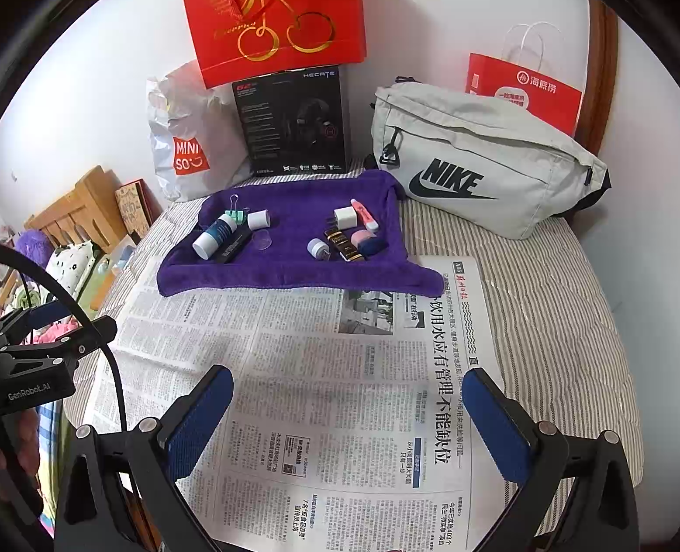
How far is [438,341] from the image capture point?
0.27 m

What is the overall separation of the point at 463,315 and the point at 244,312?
268 mm

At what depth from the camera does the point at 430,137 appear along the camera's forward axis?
36.1 centimetres

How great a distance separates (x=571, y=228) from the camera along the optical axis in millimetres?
414

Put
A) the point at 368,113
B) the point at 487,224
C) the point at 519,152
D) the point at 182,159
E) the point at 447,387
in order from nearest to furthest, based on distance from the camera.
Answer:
the point at 447,387, the point at 519,152, the point at 487,224, the point at 182,159, the point at 368,113

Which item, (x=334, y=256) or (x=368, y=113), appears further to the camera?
(x=368, y=113)

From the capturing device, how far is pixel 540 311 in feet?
0.92

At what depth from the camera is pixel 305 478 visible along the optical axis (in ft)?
0.62

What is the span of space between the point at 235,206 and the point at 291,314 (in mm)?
241

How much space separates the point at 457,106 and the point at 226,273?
1.392 feet

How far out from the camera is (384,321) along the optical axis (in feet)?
0.98

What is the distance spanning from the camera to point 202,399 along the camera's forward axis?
78 mm

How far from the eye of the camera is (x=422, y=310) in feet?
0.99

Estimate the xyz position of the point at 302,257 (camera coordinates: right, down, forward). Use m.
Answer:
(-0.052, -0.026, 0.373)

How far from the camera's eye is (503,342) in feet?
0.86

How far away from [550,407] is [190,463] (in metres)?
0.32

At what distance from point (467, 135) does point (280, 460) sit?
1.563ft

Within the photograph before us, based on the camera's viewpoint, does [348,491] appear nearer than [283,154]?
Yes

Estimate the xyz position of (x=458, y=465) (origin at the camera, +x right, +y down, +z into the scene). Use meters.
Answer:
(0.107, 0.172, 0.182)

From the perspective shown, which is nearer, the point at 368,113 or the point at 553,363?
the point at 553,363

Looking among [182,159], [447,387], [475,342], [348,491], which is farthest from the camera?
[182,159]

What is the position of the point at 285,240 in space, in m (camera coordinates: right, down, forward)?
(-0.083, -0.054, 0.399)

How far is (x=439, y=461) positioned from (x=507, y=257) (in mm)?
301
